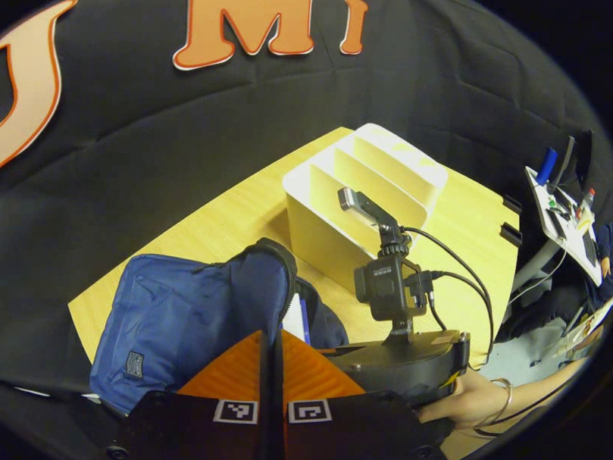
> I'm trying to figure out if the spot at pixel x=354, y=306 or the spot at pixel x=397, y=114 is closer to the camera. Which? Use a full sentence.
In the comparison between the spot at pixel x=354, y=306 and the spot at pixel x=397, y=114, the closer to the camera is the spot at pixel x=354, y=306.
> Need depth of the spot at pixel x=274, y=309 from the camera. [meters] Use a full sentence.
Along the camera's viewing axis, the spot at pixel x=274, y=309 is 0.144 m out.
> Could you figure out which of the spot at pixel x=211, y=221 and the spot at pixel x=147, y=82 is farther away? Use a full sentence.
From the camera's viewpoint, the farther of the spot at pixel x=211, y=221 and the spot at pixel x=147, y=82 is the spot at pixel x=211, y=221.
> Compared with the spot at pixel x=105, y=220, is the spot at pixel x=287, y=379 farther from the camera? Reply YES or NO.
NO
> Tell me how far it is between the spot at pixel x=354, y=306 and the spot at pixel x=211, y=221. [meters] Use a full sentence.
The distance of the spot at pixel x=354, y=306 from the spot at pixel x=211, y=221 is about 0.355 m.
> How far apart are the spot at pixel x=147, y=82 and the spot at pixel x=397, y=114 in real space, point to point? [meters] Use a full sentence.
Taking depth into account, the spot at pixel x=147, y=82 and the spot at pixel x=397, y=114 are 1.181 m apart.
> If you stretched a string from the spot at pixel x=105, y=220 straight to the spot at pixel x=274, y=309, how long would it be? [meters] Use a full sentence.
The distance from the spot at pixel x=105, y=220 to the spot at pixel x=274, y=309 is 0.378 m.
